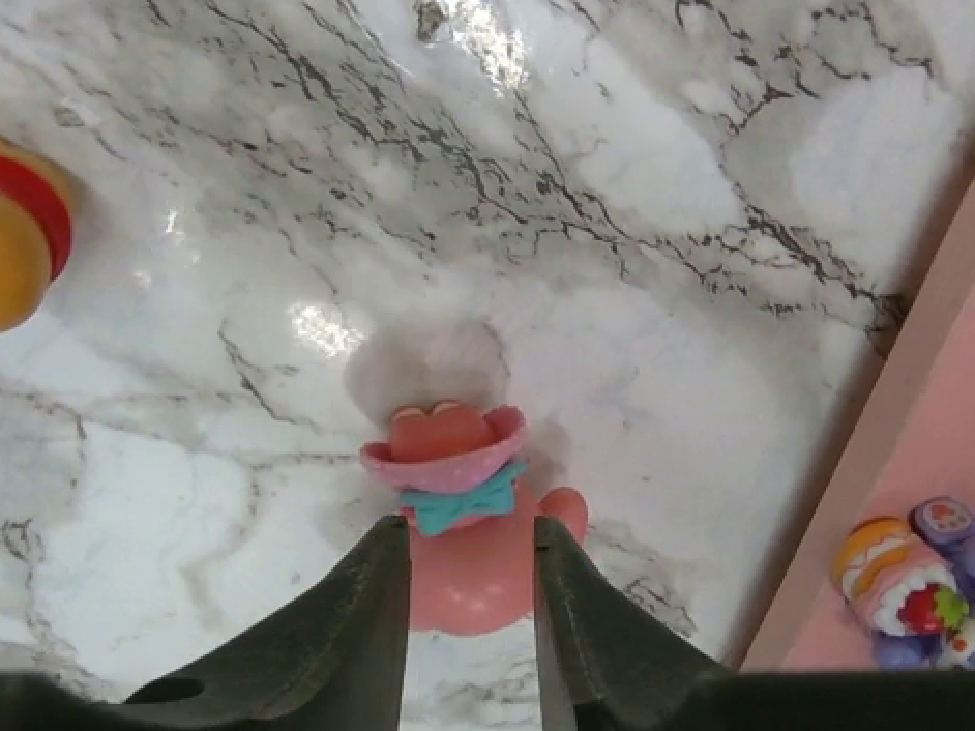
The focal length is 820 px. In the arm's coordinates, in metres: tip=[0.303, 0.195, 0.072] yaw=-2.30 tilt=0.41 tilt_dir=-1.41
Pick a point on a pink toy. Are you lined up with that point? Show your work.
Pink toy: pixel (441, 450)
Spot straight below the gripper: (427, 418)
Error right in the image ≈ 0.002 m
Error up in the image ≈ -0.005 m
Image right, in the arm's axes = (cos(yaw), sin(yaw)) = (cos(-2.30), sin(-2.30)) = (-0.666, -0.746)
Image up, in the arm's axes = (-sin(yaw), cos(yaw)) = (0.746, -0.666)
Move = error right · image right + error up · image up = 0.002 · (-0.666, -0.746) + (-0.005) · (0.746, -0.666) = (-0.005, 0.002) m
New position = tip + move = (0.303, 0.195) + (-0.005, 0.002) = (0.298, 0.197) m
Distance to move = √((-0.005)² + 0.002²) = 0.005 m
Lined up (within 0.02 m)? 0.005 < 0.02, so yes
